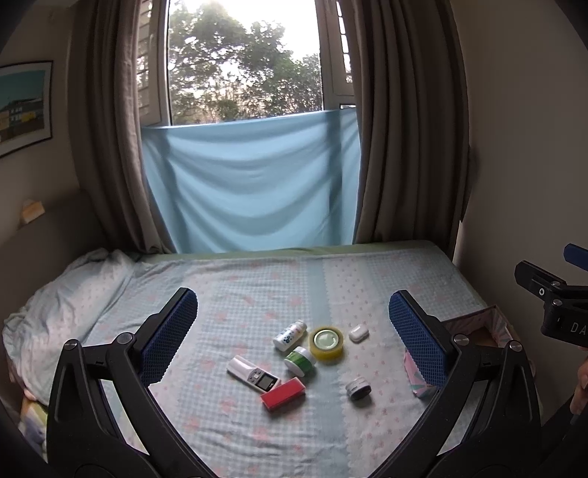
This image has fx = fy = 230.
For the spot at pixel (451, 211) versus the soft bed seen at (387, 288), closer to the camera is the soft bed seen at (387, 288).
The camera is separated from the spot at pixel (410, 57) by 65.0 cm.
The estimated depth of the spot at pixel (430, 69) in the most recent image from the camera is 67.2 cm.
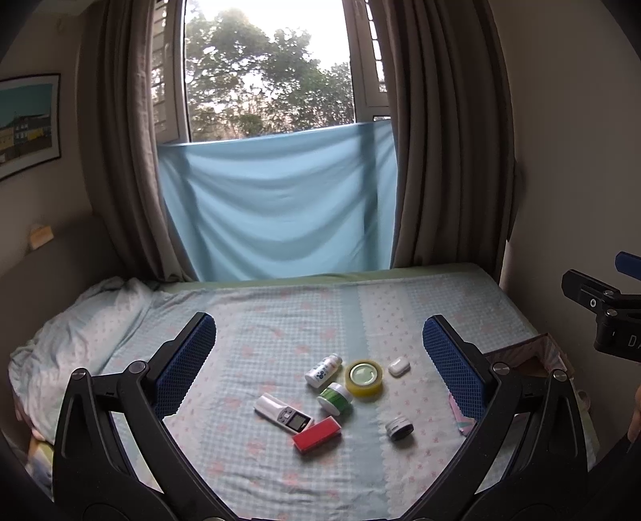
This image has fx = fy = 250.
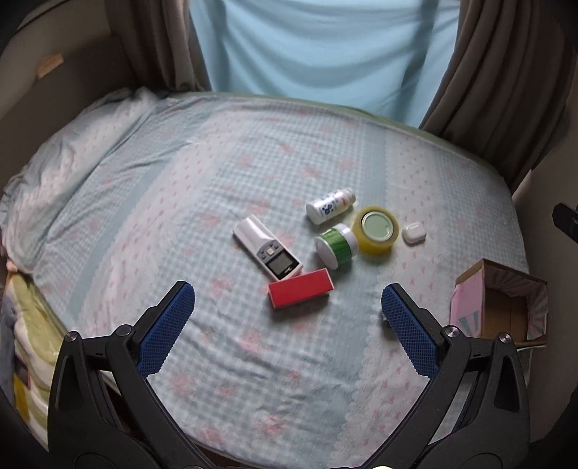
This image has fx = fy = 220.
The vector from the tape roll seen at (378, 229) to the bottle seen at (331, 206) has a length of 10.7 cm.
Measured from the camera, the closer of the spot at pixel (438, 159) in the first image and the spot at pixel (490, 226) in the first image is the spot at pixel (490, 226) in the first image.
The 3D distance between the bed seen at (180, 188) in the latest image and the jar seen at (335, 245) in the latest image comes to 40.6 cm.
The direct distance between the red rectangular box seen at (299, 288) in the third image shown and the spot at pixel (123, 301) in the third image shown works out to 36.8 cm.
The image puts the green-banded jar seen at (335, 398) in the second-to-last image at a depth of 48.3 cm.
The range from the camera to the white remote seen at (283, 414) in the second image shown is 48.8 cm.
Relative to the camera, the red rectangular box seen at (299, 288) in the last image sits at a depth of 35.4 cm.
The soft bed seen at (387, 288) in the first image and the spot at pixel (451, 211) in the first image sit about 57.2 cm from each other.
